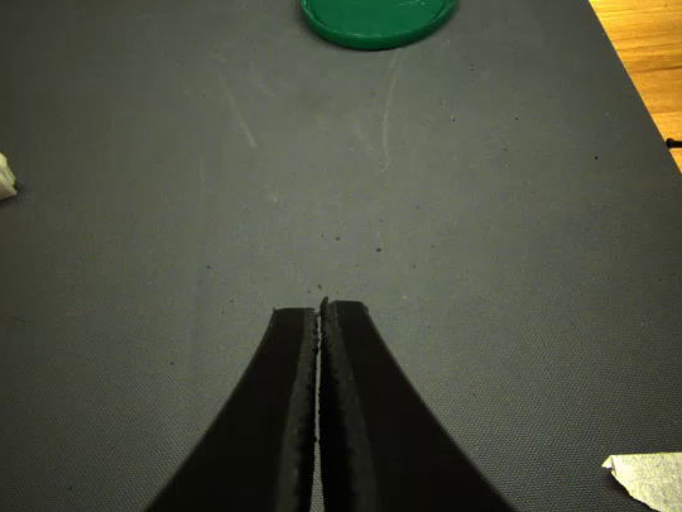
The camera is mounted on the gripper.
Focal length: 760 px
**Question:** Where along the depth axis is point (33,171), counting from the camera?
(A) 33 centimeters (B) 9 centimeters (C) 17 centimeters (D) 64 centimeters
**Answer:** (A)

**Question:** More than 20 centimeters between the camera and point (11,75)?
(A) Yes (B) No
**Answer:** (A)

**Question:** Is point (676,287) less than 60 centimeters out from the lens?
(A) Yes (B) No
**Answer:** (A)

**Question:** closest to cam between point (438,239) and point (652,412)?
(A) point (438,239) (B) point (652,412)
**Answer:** (B)

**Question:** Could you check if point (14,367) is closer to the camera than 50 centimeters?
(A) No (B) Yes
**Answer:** (B)

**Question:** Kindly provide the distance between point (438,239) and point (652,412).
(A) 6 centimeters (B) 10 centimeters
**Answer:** (B)

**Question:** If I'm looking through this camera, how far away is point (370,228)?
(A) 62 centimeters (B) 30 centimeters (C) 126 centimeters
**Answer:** (B)

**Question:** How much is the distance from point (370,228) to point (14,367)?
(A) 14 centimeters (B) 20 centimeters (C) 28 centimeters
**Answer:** (A)

